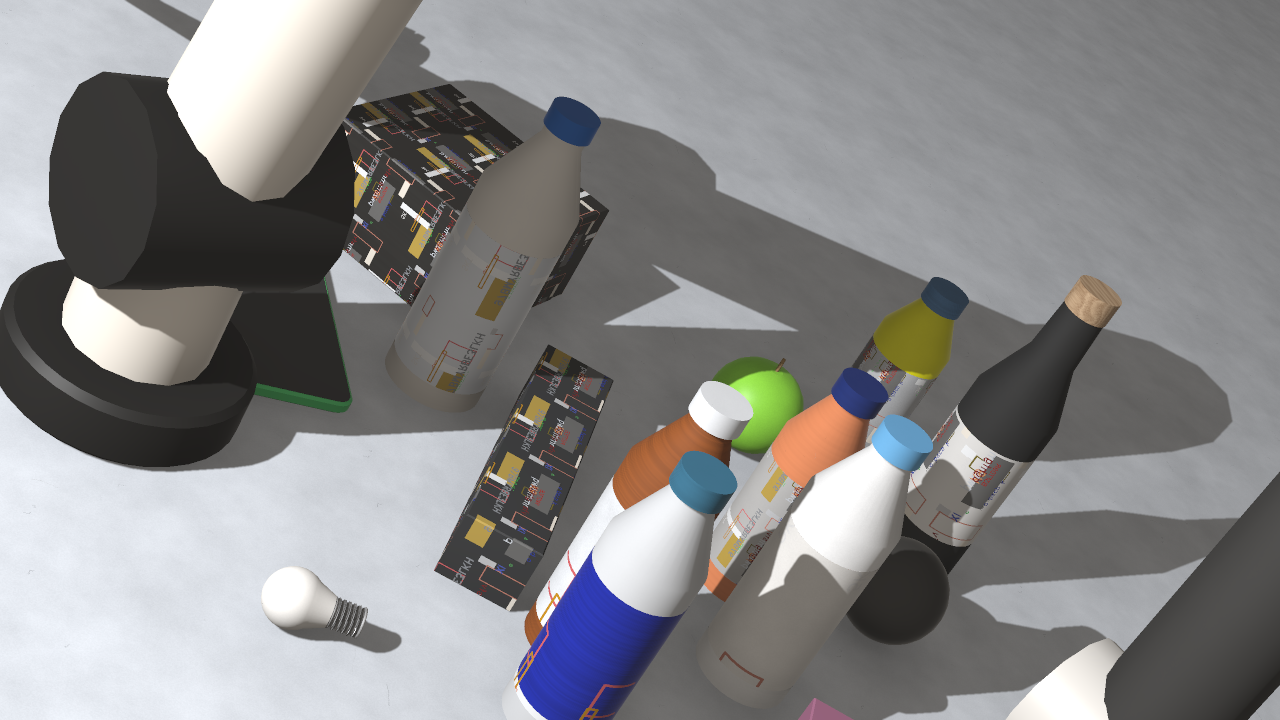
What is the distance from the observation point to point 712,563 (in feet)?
3.854

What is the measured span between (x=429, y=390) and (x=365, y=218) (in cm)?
14.7

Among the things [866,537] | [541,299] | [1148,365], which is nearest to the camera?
[866,537]

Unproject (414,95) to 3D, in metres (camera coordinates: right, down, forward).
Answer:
(-0.152, -0.178, 1.331)

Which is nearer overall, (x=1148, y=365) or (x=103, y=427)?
(x=103, y=427)

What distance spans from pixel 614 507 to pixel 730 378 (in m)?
0.301

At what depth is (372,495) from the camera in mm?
1094

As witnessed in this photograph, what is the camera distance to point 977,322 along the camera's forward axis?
1.682 m

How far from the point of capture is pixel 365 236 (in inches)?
50.02

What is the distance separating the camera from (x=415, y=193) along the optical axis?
4.079ft

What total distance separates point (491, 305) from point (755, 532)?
0.203 m

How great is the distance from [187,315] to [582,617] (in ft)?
0.828

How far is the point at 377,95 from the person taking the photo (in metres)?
1.479

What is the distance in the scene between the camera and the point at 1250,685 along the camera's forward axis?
0.895m

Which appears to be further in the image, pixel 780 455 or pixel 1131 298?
pixel 1131 298

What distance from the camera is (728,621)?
109.8 centimetres

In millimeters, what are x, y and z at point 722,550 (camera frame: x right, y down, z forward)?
(49, 113, 1169)
